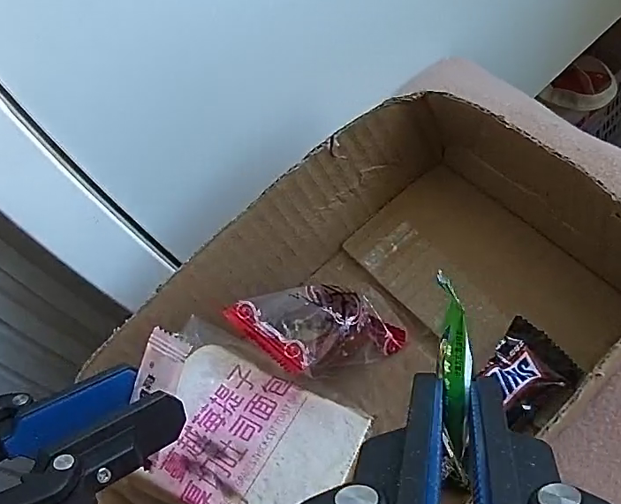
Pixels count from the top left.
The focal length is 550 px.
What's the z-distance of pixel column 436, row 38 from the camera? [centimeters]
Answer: The camera is 36.8 centimeters from pixel column 436, row 38.
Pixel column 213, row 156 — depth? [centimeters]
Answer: Its depth is about 31.8 centimeters.
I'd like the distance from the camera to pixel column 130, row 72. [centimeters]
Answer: Somewhere near 25.8 centimeters.
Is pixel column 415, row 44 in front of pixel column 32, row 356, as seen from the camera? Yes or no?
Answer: Yes.
